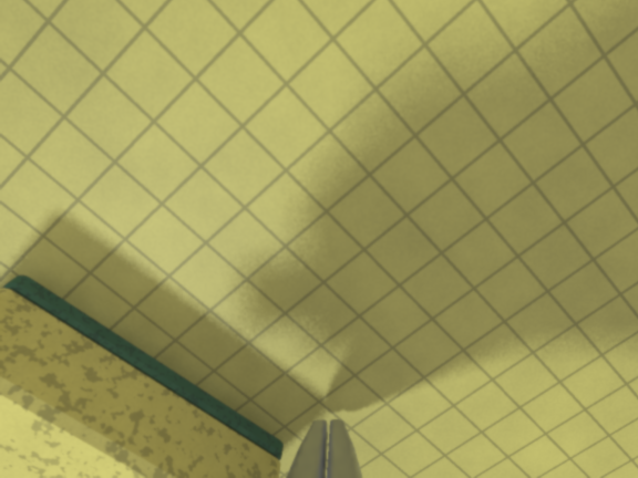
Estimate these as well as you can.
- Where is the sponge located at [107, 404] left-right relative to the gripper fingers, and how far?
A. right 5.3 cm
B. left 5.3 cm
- B
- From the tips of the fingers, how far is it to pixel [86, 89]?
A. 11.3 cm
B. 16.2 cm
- A
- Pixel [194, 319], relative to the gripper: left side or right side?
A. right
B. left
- B
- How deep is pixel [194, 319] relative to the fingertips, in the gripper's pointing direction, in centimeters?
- 0.6 cm
